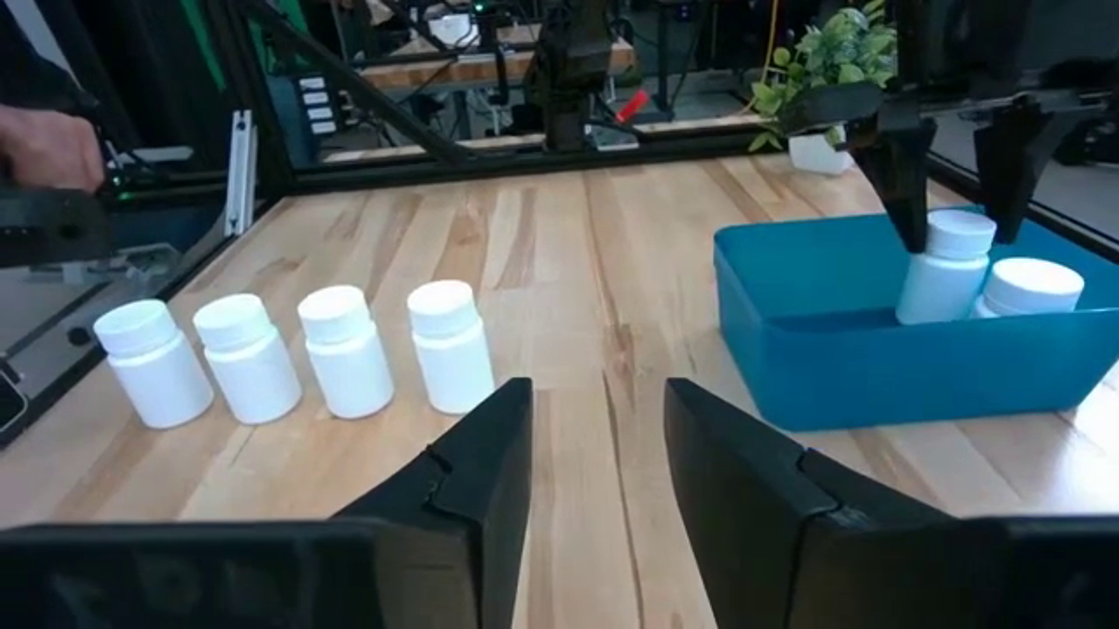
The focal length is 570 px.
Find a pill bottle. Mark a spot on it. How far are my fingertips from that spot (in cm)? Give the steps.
Where the fingertips would meet: at (612, 406), depth ≈ 10.9 cm
Pill bottle: at (152, 360), depth ≈ 32.5 cm
Forward = object depth - fingertip depth = 32.5 - 10.9 = 21.6 cm
Right of the fingertips ≈ -24.3 cm
Down from the fingertips ≈ 1.1 cm
Distance = sqrt(forward^2 + right^2 + down^2) = sqrt(21.6^2 + (-24.3)^2 + 1.1^2) = 32.5 cm
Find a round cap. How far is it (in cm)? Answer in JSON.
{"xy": [133, 329], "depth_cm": 31.5}
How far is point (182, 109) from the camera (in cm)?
255.2
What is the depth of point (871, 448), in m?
0.287
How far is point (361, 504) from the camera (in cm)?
6.3
